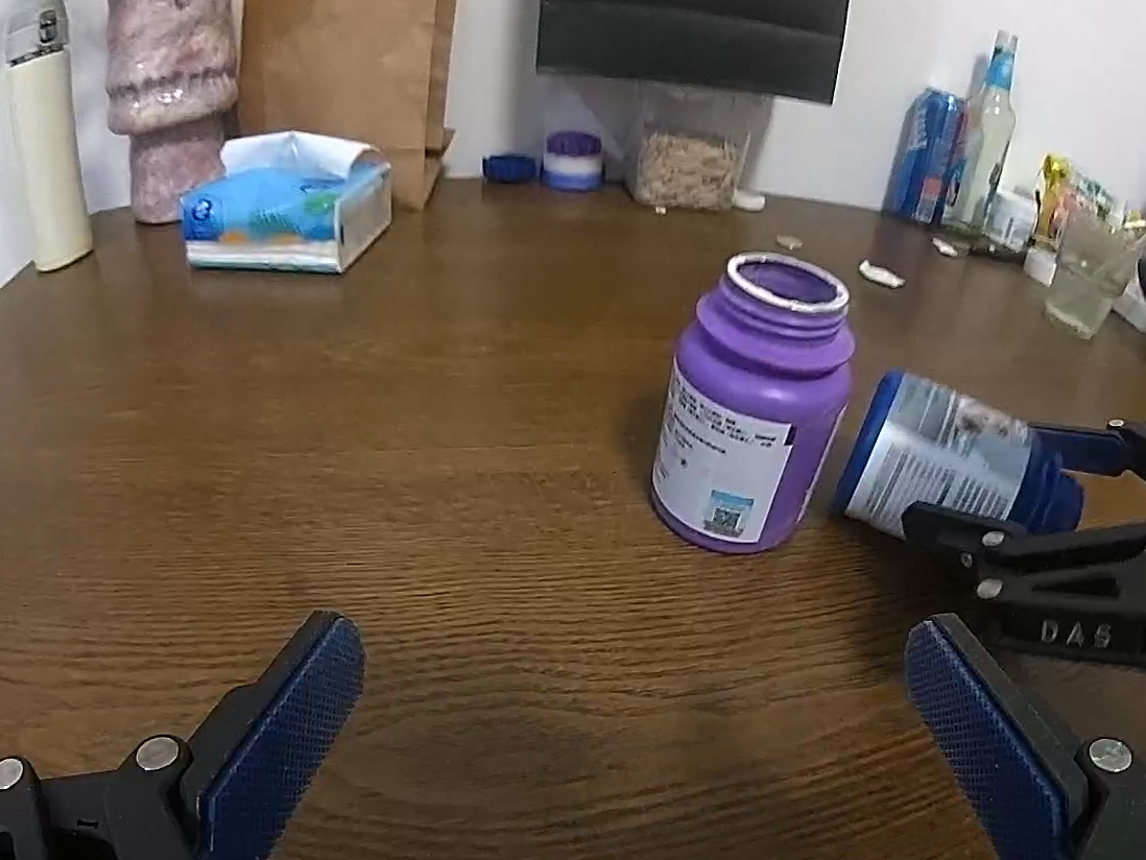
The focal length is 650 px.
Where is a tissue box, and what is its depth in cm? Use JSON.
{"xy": [283, 214], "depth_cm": 35.1}
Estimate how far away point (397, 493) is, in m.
0.238
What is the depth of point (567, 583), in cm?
21.5
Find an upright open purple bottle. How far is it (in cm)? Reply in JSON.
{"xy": [751, 403], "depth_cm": 19.5}
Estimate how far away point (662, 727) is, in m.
0.175
